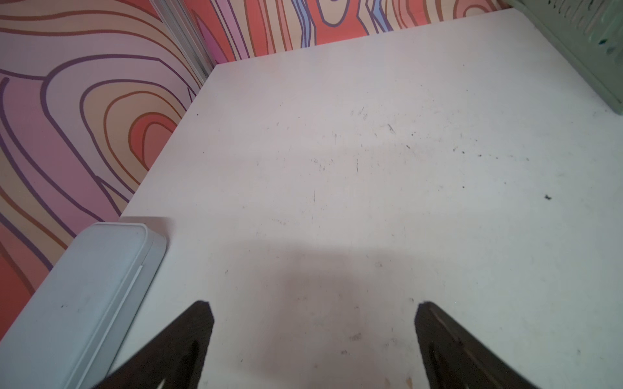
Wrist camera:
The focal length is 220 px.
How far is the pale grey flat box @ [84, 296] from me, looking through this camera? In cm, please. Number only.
17.8
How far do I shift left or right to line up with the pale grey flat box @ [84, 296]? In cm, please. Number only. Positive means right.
-18.7
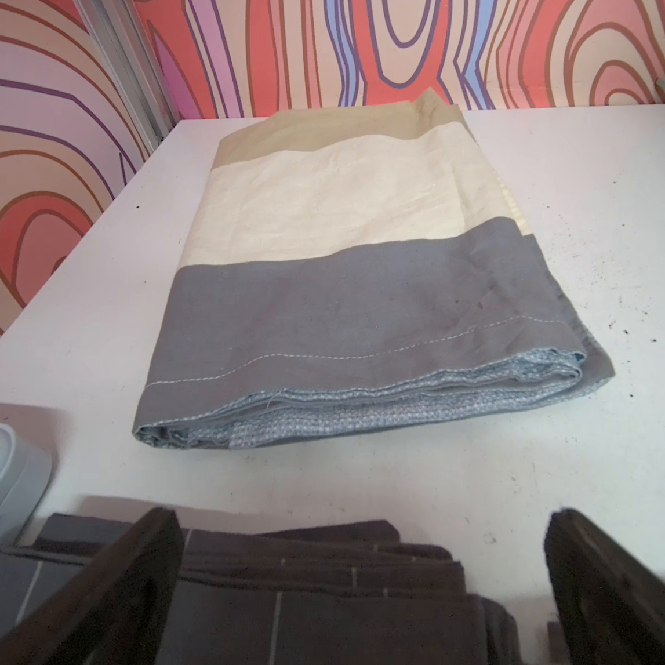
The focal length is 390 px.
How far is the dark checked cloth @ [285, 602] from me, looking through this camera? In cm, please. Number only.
13.4
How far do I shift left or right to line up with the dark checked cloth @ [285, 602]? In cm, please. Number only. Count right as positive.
-2.6
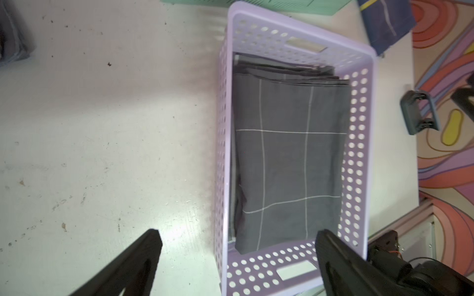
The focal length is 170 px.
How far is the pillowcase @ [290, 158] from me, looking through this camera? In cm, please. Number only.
25.0
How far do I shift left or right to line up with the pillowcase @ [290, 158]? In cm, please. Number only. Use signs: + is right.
+8.1
